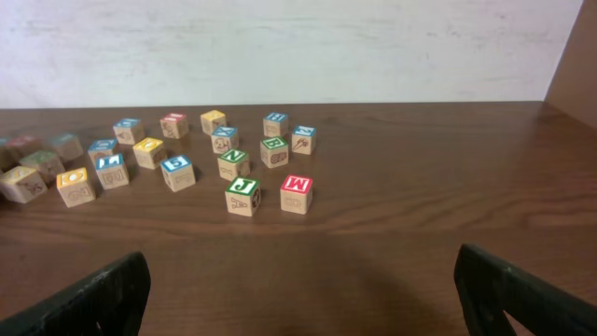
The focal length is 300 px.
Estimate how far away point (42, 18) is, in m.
0.506
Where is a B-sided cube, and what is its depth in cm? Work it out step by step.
Location: (243, 191)
Opposite edges: (225, 193), (260, 200)
Size in pixels = sqrt((260 - 225)^2 + (200 - 193)^2) = 36 px
Real size: about 4.1 cm
Depth = focal length * real size / size in pixels = 300 * 4.1 / 36 = 34.2 cm
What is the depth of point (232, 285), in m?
0.267
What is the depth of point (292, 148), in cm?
45.1
